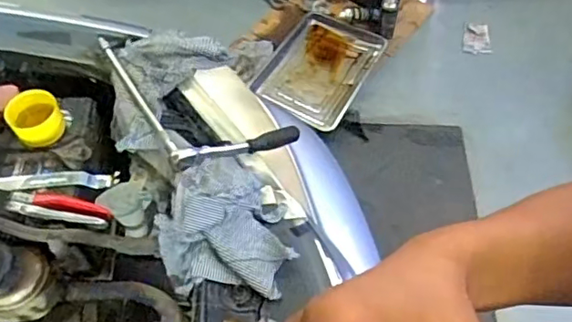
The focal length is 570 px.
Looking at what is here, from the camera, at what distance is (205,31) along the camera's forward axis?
7.901 feet

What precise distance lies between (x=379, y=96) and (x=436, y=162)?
288mm

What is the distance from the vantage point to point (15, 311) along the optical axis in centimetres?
75.7

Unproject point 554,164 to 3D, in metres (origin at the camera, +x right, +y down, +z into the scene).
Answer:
(0.862, 0.011, 1.811)

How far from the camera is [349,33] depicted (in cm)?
200.3

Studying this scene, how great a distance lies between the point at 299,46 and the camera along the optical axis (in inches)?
78.70

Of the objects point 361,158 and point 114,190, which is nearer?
point 114,190

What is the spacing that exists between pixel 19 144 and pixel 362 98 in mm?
1219

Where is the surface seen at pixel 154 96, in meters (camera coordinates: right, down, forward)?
(-0.197, -0.098, 0.858)

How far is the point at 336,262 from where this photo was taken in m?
0.846

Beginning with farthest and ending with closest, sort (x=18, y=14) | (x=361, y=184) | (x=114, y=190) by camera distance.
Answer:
(x=361, y=184) > (x=18, y=14) > (x=114, y=190)

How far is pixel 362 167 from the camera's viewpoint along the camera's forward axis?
5.728ft

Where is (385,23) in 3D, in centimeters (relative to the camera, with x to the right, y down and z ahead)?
(35.7, -49.2, 200.5)

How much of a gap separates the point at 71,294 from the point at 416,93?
4.555 ft

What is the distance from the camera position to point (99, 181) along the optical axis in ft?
2.730

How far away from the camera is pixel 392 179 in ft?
5.715

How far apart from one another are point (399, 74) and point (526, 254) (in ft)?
5.309

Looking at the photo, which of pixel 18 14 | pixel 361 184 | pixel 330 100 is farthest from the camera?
pixel 330 100

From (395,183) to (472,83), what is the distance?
0.482 metres

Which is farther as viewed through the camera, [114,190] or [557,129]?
[557,129]

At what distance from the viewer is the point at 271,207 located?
0.833 metres

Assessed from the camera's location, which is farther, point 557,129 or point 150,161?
point 557,129

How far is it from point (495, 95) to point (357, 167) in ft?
1.840
